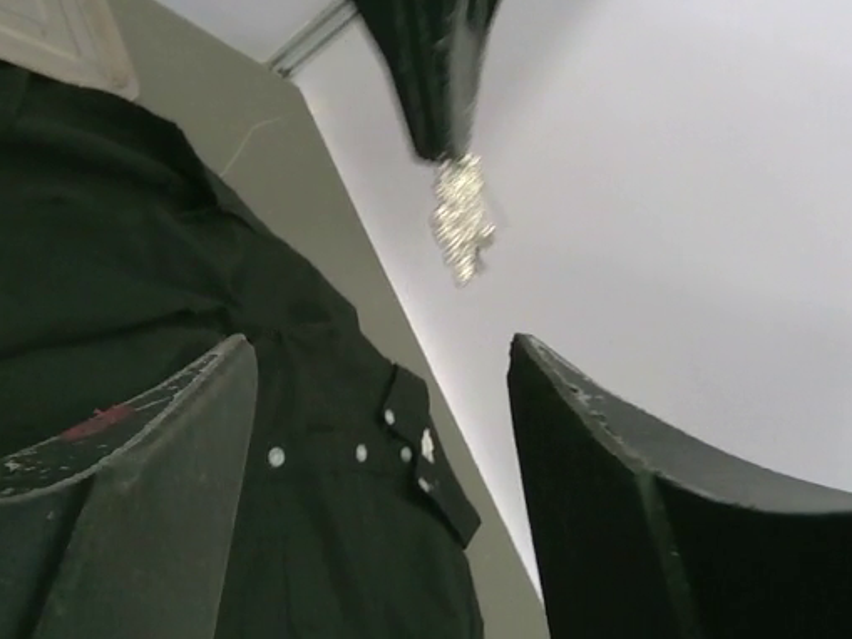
**Which direction, right or left, gets the shirt at <64, 271> over to the brooch at <459, 218>?**
right

**To reach the brooch at <459, 218>, which is stationary, would the shirt at <64, 271> move closer to the camera or farther from the camera?**
closer

